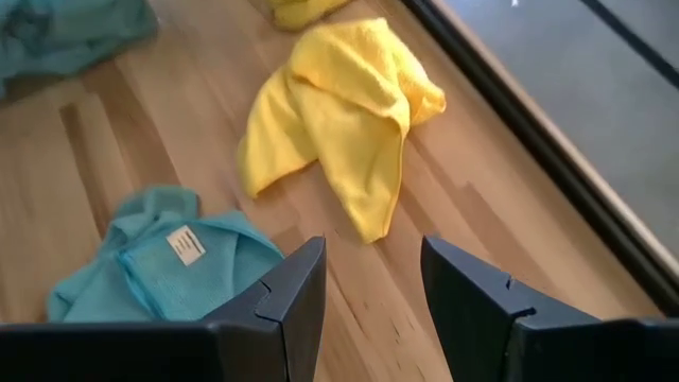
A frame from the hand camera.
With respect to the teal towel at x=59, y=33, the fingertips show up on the right side of the frame.
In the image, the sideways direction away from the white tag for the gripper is right.
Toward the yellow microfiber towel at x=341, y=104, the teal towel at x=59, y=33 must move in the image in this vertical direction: down.
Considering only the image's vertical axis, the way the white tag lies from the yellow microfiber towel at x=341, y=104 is down.
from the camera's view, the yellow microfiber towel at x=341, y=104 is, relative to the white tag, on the right.
